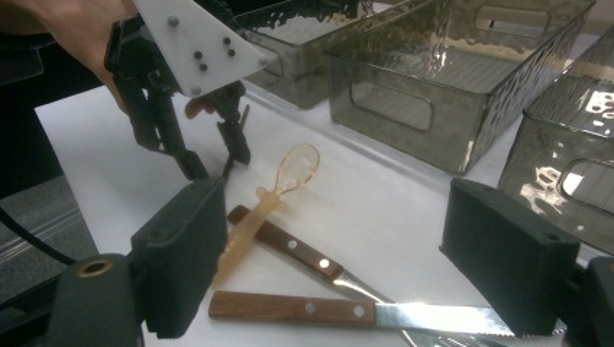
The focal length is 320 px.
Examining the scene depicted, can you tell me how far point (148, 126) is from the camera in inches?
8.86

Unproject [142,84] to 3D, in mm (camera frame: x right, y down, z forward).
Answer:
(-109, -59, 208)

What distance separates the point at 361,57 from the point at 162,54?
0.719 ft

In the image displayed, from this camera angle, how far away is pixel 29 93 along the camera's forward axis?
1.082m

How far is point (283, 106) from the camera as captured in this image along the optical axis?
38.2 cm

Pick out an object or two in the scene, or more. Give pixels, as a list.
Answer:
- clear bins [448, 71]

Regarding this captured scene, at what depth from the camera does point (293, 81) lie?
0.353m

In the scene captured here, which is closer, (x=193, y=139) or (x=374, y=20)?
(x=193, y=139)

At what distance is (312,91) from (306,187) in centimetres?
13.6

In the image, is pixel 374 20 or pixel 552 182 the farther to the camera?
pixel 374 20

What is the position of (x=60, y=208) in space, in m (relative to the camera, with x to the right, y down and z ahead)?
(-0.958, 0.138, 1.214)

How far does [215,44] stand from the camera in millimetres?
186

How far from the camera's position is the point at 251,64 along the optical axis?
0.206 m

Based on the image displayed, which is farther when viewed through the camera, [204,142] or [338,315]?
[204,142]

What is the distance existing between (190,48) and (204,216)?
13.7 centimetres

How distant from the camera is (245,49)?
20.1 cm

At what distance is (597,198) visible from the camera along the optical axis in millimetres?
224

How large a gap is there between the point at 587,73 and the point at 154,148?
1.237 feet
